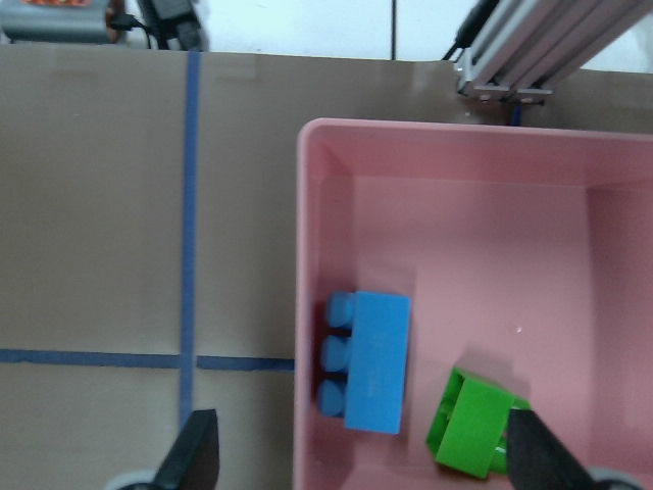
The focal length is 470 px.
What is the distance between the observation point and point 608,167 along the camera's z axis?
0.325 metres

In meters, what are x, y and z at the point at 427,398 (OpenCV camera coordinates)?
(0.073, 0.118, 0.360)

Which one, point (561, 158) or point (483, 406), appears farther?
point (483, 406)

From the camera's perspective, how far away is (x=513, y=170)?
34.0 cm

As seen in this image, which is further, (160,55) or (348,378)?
(160,55)

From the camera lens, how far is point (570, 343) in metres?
0.364

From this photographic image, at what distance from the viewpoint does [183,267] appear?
36.2cm

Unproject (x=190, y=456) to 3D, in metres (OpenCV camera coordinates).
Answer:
(-0.035, 0.053, 0.117)

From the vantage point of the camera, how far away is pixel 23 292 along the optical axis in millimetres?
358

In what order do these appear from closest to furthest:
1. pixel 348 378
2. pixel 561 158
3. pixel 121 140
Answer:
pixel 561 158
pixel 348 378
pixel 121 140

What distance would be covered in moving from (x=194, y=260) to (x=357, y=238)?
0.415ft

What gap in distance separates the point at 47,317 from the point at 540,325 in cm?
37.7

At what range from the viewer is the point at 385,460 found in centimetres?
35.6

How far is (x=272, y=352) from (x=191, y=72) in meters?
0.226

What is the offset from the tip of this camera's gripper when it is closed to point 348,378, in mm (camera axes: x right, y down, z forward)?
(1, 37, 176)

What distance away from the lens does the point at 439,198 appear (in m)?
0.366

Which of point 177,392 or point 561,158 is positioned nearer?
point 561,158

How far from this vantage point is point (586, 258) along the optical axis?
1.205 ft

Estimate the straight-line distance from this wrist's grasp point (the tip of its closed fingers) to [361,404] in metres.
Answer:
0.179

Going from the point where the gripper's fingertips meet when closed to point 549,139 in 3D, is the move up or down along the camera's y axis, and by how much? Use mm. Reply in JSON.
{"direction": "up", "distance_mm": 119}

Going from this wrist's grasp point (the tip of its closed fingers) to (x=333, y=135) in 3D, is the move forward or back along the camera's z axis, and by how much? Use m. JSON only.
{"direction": "forward", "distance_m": 0.122}

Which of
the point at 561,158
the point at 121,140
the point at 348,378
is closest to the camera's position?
the point at 561,158

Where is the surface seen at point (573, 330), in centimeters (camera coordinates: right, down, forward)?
(18.8, 6.7, 36.5)

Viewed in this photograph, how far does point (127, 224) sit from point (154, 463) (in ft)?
0.602

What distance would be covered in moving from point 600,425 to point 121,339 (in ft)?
1.225

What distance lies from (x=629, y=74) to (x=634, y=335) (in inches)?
8.23

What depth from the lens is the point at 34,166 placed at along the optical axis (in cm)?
36.2
